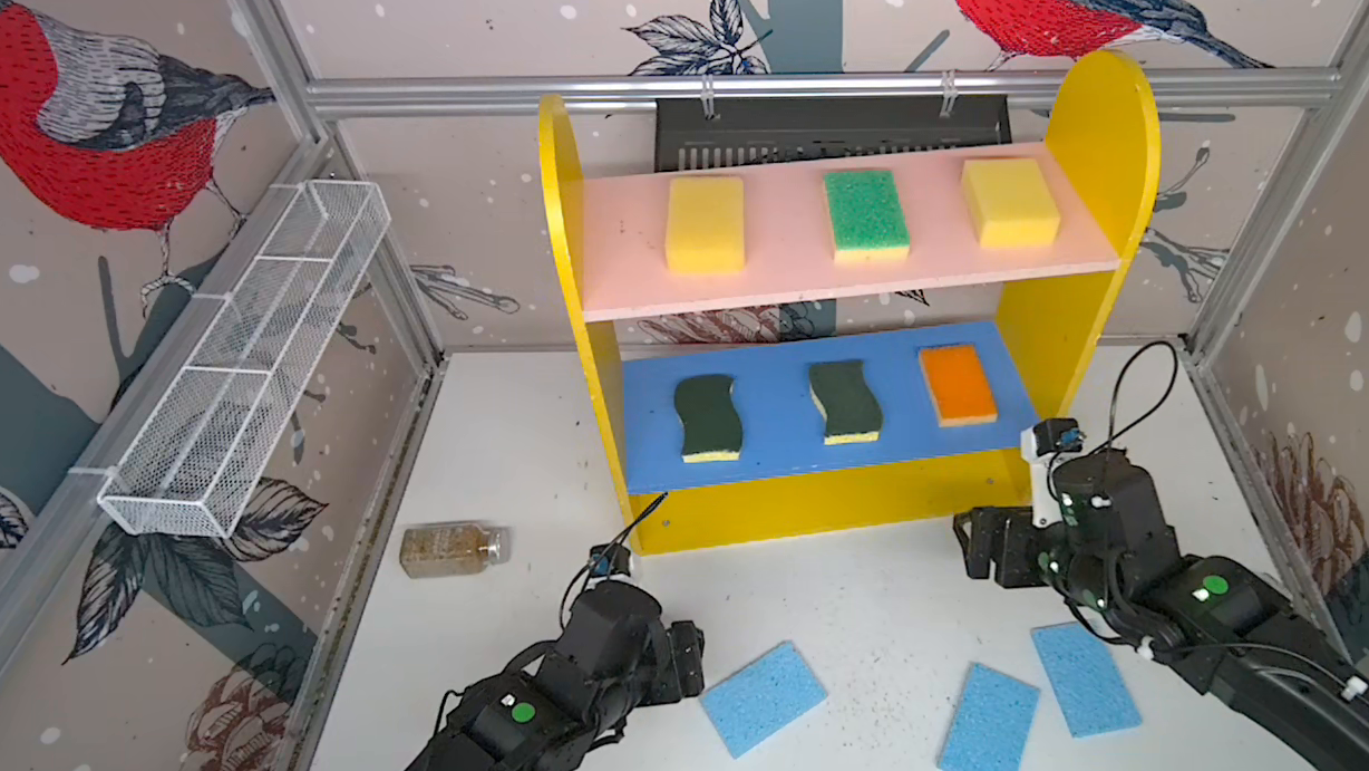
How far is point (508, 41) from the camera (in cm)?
92.6
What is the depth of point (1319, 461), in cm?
100.7
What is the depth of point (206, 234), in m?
0.846
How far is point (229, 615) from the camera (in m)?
0.837
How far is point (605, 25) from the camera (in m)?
0.918
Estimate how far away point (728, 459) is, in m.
0.913
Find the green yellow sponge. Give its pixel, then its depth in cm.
(867, 227), 73.9 cm
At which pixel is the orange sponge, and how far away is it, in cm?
(961, 394), 96.7 cm
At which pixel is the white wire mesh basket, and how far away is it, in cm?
(191, 469), 70.8 cm
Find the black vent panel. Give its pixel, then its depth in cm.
(691, 135), 95.6 cm
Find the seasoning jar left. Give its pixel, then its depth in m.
(442, 549), 0.961 m
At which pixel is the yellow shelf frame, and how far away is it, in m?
(1119, 151), 0.685 m
